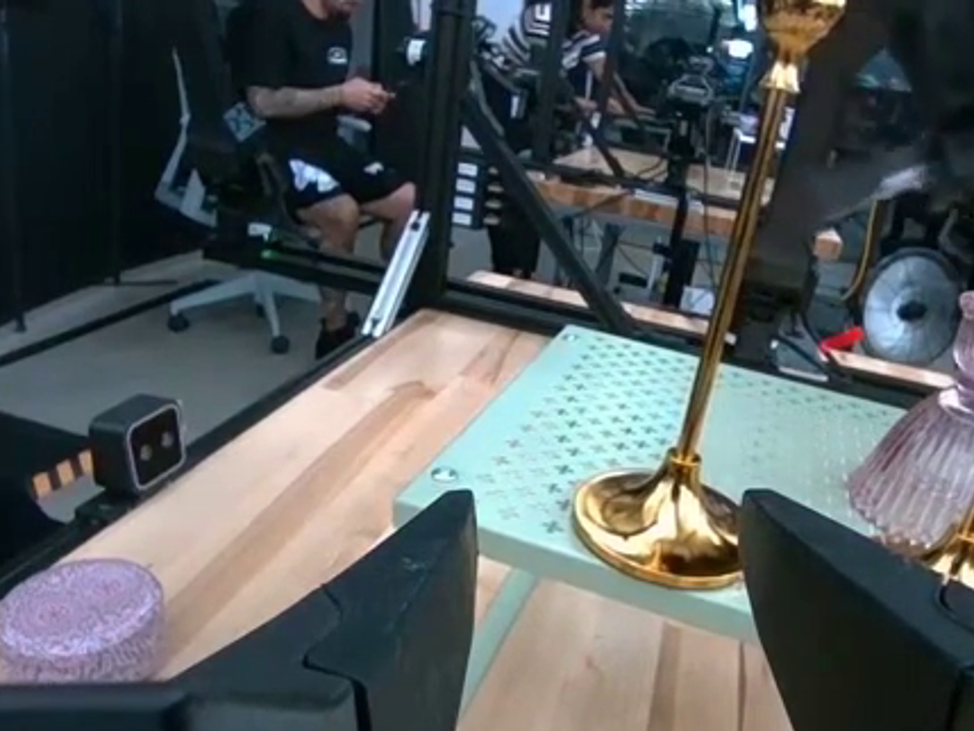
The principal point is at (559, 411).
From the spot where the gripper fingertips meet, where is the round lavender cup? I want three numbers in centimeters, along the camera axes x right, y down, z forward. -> (-20.9, 7.1, 20.0)
